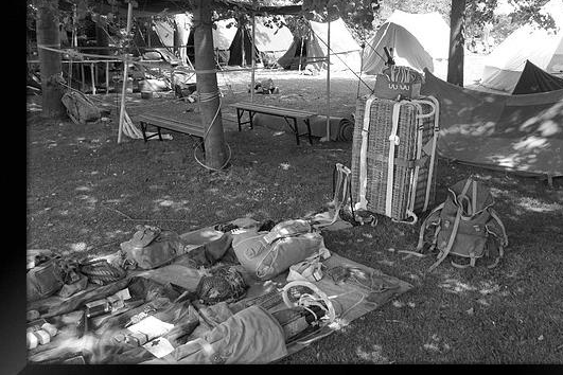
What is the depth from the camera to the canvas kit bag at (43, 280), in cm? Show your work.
Opposite edges: (58, 259), (28, 301)
Real span across the line of sight ≈ 38.7 cm
Apparent span = sqrt((58 - 28)^2 + (301 - 259)^2) = 52 px
Focal length ≈ 560 px
Depth = focal length * real span / apparent span = 560 * 38.7 / 52 = 416.8 cm
